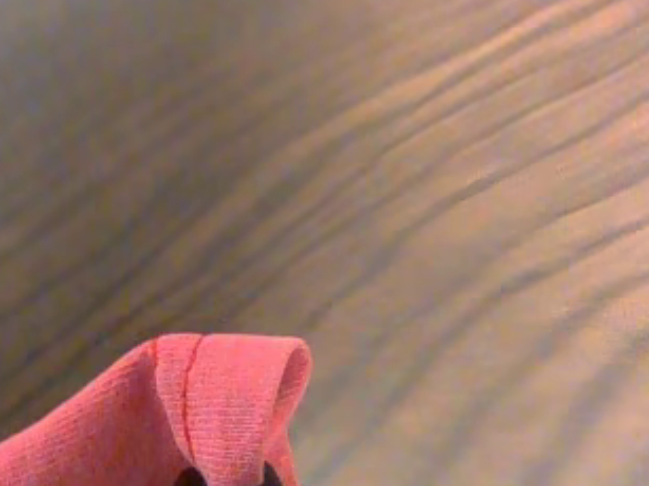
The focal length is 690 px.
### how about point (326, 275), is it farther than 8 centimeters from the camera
Yes.

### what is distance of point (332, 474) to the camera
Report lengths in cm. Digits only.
14.5

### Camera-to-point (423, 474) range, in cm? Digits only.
15.0

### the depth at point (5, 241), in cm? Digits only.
13.5

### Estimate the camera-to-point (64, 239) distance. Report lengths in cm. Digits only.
13.8

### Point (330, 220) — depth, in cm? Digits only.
15.3

